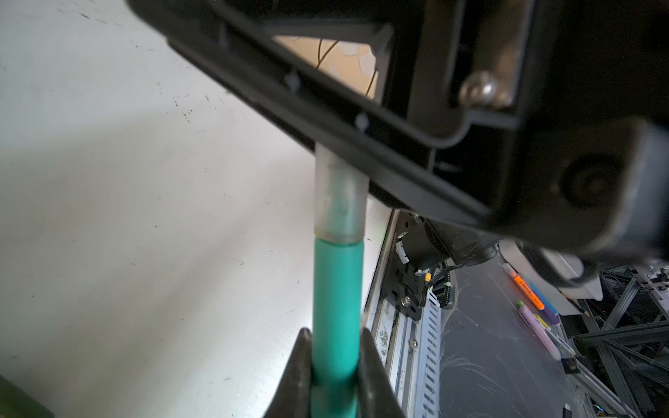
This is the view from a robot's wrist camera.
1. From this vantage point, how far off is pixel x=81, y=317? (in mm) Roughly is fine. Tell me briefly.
Seen from the camera, pixel x=81, y=317 lies at a depth of 162 millimeters.
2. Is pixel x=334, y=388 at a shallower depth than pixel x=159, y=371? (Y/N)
Y.
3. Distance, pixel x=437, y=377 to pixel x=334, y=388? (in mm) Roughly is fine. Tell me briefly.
The segment joining pixel x=437, y=377 and pixel x=334, y=388 has a length of 313 millimeters.
